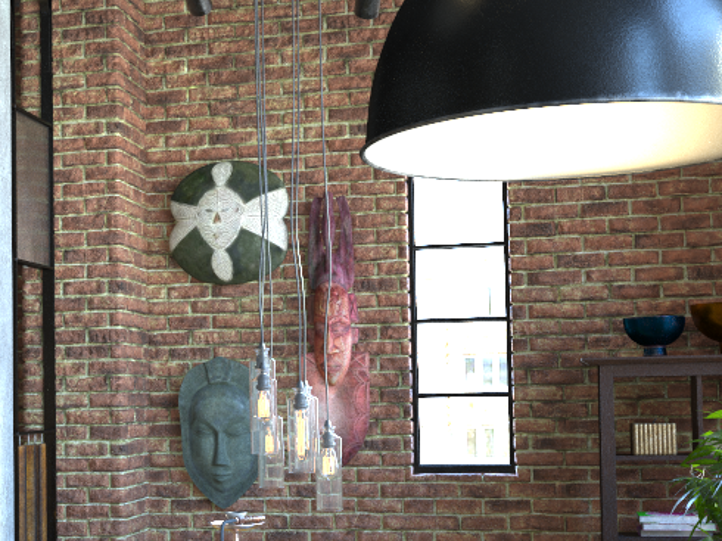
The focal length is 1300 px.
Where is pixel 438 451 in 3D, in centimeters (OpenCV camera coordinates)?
(32, 76, 545)

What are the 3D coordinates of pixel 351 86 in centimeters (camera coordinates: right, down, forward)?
(-5, -77, 551)

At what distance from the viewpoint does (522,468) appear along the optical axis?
5.29 metres

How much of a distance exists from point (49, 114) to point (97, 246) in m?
0.59

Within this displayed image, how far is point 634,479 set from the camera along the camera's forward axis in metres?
5.21

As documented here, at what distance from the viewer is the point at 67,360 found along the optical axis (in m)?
5.21

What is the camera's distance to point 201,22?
562 cm

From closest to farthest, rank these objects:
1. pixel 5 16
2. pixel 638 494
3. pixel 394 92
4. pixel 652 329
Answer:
pixel 394 92, pixel 5 16, pixel 652 329, pixel 638 494

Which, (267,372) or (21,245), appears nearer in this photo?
(267,372)

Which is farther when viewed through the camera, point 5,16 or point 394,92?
point 5,16

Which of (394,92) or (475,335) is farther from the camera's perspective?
(475,335)

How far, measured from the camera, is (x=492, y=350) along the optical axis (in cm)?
546

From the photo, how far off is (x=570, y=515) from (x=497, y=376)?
63 cm

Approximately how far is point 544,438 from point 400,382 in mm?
617

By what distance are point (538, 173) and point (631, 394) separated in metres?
3.45

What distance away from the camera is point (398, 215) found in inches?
214

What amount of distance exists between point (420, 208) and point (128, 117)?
1286 mm

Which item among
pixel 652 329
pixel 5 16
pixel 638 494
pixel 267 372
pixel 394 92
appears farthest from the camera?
pixel 638 494

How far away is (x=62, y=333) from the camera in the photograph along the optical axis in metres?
5.21

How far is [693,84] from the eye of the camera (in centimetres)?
146

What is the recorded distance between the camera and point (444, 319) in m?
5.46

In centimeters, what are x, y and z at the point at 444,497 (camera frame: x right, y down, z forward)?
(34, 92, 532)

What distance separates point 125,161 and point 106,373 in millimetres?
883
